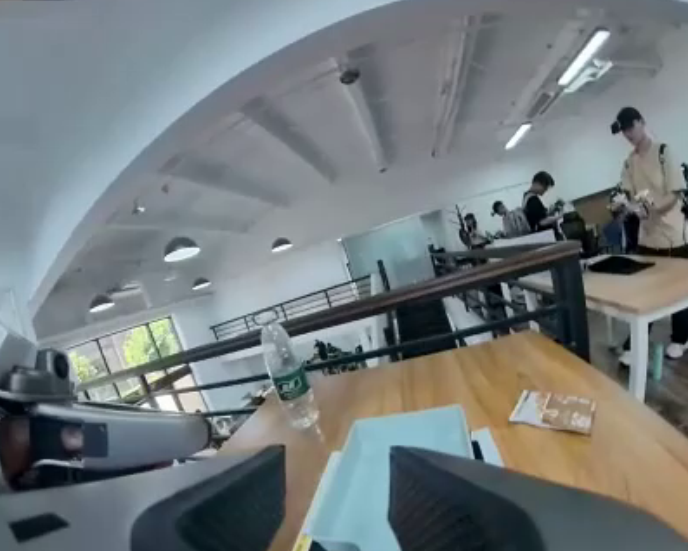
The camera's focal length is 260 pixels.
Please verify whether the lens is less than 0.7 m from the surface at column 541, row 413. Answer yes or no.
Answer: Yes
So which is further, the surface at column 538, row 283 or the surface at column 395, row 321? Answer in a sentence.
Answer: The surface at column 395, row 321 is farther.
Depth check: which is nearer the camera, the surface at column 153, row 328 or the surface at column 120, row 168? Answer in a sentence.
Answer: That's the surface at column 120, row 168.
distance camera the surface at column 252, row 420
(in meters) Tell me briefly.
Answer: 0.74 m.
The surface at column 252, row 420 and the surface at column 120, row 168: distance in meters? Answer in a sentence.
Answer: I get 1.59 m.
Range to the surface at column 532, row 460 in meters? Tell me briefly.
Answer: 0.29 m or so.
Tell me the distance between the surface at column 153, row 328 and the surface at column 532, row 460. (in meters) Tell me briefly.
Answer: Estimated: 6.92 m.
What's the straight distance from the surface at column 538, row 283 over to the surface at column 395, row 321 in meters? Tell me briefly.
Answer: Roughly 4.05 m in a straight line.
